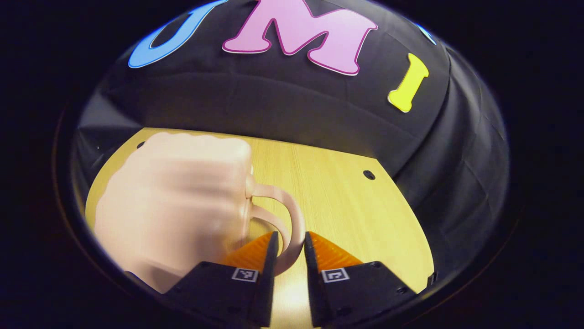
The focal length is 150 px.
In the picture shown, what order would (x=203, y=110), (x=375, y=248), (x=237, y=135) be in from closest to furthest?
(x=375, y=248) → (x=203, y=110) → (x=237, y=135)

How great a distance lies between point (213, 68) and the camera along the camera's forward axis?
0.265m

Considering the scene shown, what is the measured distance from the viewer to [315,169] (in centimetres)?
48.0

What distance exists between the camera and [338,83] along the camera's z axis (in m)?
0.350

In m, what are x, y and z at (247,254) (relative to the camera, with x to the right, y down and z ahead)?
(-0.033, 0.074, 0.088)

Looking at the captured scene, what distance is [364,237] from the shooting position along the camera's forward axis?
29.7cm

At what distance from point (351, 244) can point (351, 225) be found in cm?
6.1

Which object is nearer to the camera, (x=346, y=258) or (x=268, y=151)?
(x=346, y=258)

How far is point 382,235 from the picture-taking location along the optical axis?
0.305 metres

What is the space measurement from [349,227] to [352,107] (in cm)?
41.6

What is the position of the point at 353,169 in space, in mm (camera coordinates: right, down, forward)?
(246, 9, 536)

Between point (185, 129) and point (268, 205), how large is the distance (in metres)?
0.445

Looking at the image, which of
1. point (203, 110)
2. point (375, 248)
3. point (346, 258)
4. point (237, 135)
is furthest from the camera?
point (237, 135)

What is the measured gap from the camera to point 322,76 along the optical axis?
1.086 ft

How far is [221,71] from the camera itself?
0.279 m

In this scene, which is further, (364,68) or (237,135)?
(237,135)

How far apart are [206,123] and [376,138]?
0.665 metres

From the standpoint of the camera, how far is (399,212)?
394 millimetres

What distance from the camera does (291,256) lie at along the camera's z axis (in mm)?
111

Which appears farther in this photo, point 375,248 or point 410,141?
point 410,141

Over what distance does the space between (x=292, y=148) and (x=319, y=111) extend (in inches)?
7.17

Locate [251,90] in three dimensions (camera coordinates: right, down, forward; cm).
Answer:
(-11.2, -24.8, 35.1)

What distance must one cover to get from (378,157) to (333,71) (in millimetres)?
502
